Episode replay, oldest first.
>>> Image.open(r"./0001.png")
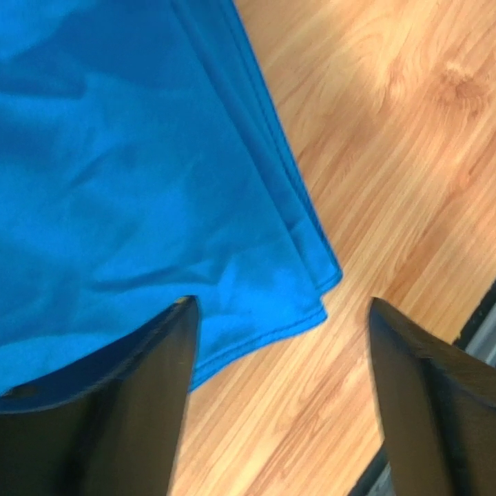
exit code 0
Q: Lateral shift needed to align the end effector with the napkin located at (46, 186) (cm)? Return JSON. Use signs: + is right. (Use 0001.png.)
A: {"right_cm": -9}
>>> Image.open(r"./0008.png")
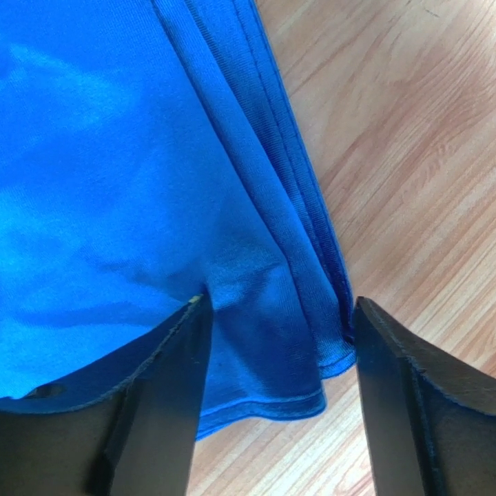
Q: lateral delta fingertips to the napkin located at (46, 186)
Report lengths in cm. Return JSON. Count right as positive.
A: {"right_cm": -7}
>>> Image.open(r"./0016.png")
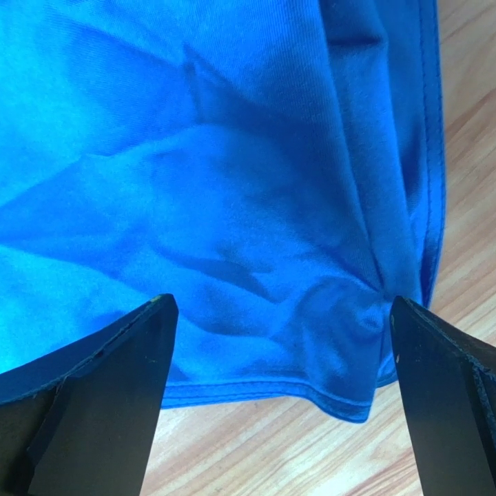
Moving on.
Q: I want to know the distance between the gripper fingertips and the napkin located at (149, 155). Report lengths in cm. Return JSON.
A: {"estimate_cm": 8}
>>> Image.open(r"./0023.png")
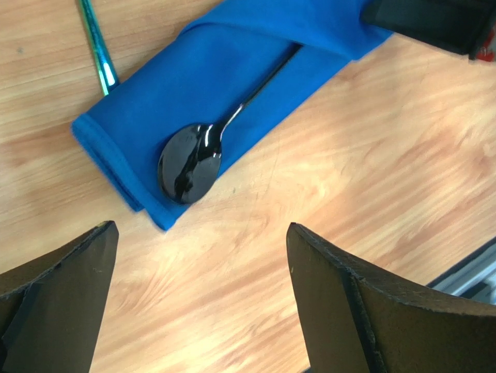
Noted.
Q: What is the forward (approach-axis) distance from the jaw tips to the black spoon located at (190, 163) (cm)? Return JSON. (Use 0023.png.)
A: {"estimate_cm": 5}
